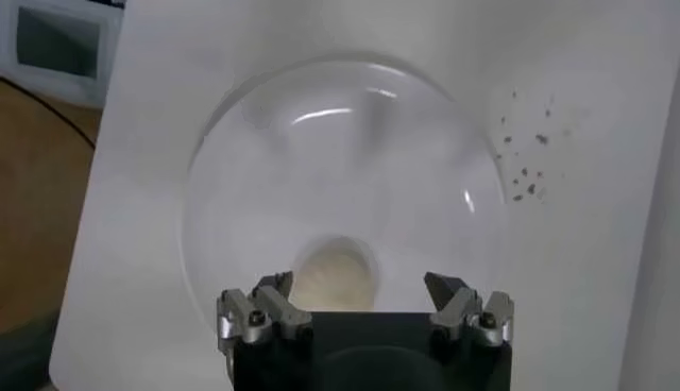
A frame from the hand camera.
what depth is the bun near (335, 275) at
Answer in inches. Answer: 13.0 in
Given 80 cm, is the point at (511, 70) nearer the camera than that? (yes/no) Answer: Yes
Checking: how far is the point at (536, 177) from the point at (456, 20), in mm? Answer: 191 mm
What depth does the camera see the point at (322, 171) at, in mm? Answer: 351 mm
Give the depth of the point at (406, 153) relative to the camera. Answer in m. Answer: 0.360 m
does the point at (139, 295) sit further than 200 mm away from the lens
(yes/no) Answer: Yes
